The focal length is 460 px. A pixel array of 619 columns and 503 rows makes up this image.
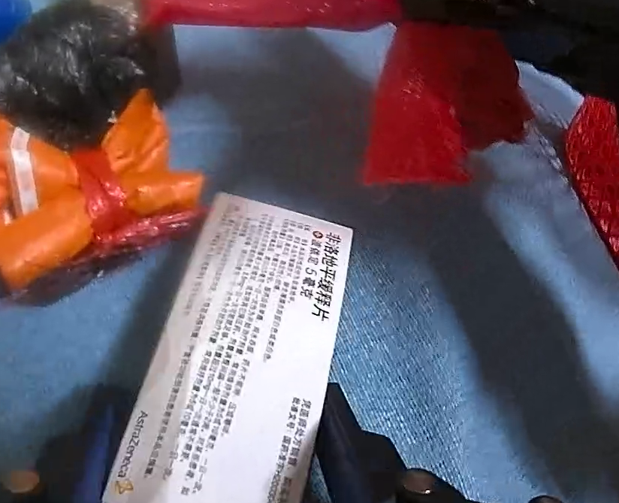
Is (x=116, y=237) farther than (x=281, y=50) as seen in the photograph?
No

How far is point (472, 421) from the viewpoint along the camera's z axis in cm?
15.4

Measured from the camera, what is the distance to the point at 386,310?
0.166 m

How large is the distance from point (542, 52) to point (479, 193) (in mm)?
91

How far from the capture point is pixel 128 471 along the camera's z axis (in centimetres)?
8.6

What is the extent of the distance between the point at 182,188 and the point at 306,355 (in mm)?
66

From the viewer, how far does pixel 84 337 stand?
12.7cm

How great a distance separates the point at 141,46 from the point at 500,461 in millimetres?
206

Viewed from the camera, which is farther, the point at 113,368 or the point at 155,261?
the point at 155,261

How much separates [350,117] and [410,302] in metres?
0.101

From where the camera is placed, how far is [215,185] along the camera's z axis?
172 mm

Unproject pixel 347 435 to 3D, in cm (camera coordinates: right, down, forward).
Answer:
(1.0, 4.0, 9.7)

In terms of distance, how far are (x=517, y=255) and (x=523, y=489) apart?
109 mm

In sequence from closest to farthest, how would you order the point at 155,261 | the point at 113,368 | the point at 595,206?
the point at 113,368 < the point at 155,261 < the point at 595,206

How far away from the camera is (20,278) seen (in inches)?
4.44

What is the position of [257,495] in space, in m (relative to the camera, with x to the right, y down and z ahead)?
(-0.010, 0.053, 0.090)

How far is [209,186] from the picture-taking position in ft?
0.561

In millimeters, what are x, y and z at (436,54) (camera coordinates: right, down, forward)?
(45, -65, 141)

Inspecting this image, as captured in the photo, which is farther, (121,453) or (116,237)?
(116,237)

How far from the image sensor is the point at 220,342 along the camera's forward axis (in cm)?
11.0

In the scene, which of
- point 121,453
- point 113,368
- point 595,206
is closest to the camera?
point 121,453

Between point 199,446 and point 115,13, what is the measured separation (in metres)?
0.153

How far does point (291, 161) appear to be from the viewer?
192 millimetres
